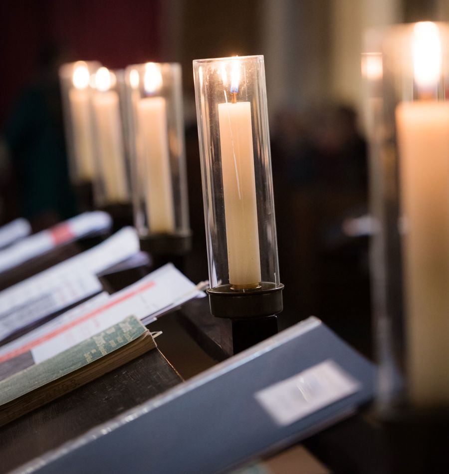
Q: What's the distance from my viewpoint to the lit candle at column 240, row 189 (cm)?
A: about 124.8 cm
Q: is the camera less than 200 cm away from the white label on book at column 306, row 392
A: yep
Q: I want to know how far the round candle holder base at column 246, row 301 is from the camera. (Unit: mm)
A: about 1207 mm
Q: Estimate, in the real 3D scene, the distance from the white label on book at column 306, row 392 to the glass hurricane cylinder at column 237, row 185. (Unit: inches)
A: about 13.0 in
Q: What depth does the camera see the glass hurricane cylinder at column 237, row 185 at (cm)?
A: about 124.8 cm
